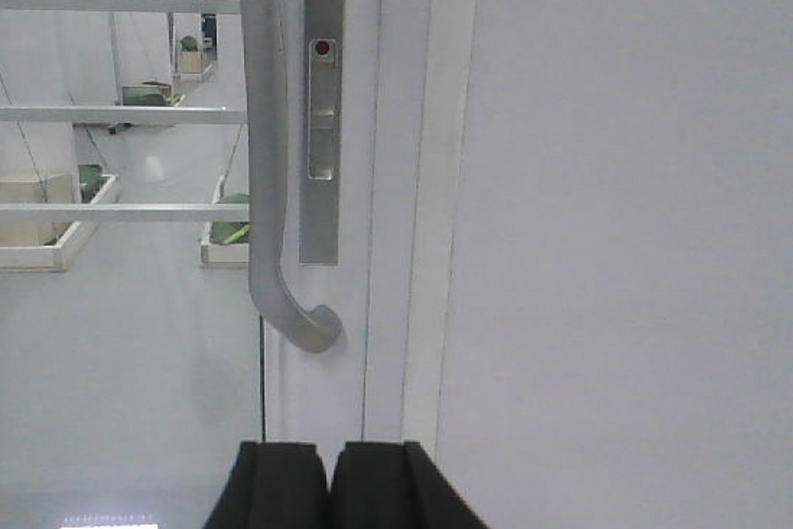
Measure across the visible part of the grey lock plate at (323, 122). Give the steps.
Actual span: about 2.3 cm
Edges: (305, 122), (340, 122)
Span in pixels = 340 - 305 = 35 px
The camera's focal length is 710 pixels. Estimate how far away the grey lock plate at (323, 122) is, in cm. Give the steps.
Distance = focal length * actual span / span in pixels = 710 * 2.3 / 35 = 46.7 cm
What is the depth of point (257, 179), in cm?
44.3
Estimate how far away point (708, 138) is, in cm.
50.5
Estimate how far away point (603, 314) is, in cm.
55.7
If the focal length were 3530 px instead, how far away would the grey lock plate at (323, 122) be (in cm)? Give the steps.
Distance = focal length * actual span / span in pixels = 3530 * 2.3 / 35 = 232.0 cm
